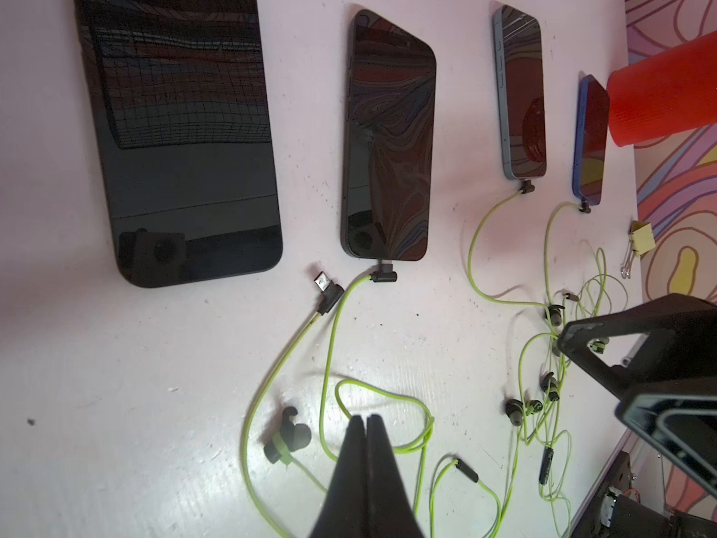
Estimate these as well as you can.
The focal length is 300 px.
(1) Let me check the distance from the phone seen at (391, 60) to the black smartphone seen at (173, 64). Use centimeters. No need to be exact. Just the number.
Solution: 13
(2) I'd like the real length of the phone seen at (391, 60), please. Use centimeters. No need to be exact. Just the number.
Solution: 15
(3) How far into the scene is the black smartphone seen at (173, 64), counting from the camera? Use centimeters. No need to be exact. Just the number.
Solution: 13
